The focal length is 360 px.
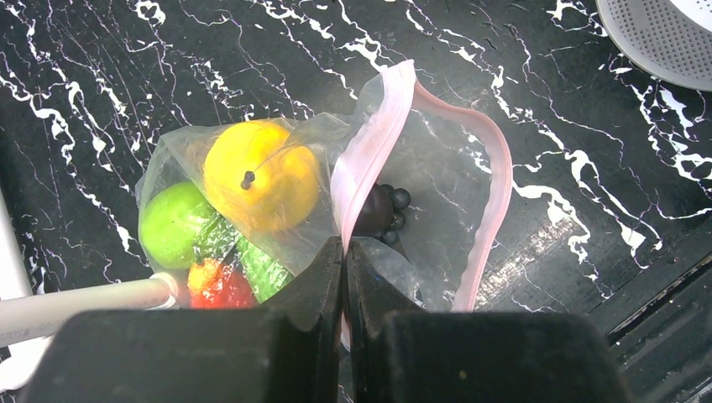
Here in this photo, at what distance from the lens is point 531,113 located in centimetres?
32.2

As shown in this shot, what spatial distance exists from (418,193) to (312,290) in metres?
0.257

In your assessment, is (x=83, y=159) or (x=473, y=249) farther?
(x=83, y=159)

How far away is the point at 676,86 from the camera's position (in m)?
0.302

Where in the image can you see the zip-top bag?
[277, 209]

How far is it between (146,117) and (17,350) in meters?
0.274

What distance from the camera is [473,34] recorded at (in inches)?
13.22

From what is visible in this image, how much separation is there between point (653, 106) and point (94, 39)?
57.4cm

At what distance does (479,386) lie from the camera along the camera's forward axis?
0.029 metres

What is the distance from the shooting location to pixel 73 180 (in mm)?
406

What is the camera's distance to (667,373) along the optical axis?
0.291 metres

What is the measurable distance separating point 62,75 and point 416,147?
41.7 cm

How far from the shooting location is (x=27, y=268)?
408 millimetres

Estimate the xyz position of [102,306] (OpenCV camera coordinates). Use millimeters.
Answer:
(-171, 70, 248)

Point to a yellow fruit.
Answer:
[259, 185]

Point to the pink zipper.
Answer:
(374, 143)

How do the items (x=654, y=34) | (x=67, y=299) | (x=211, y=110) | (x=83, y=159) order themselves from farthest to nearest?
(x=83, y=159) > (x=211, y=110) > (x=654, y=34) > (x=67, y=299)

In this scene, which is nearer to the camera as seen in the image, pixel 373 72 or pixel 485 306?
pixel 485 306

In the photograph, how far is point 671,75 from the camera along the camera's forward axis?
0.297 m

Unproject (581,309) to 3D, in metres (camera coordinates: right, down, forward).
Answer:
(0.197, 0.088, 0.304)
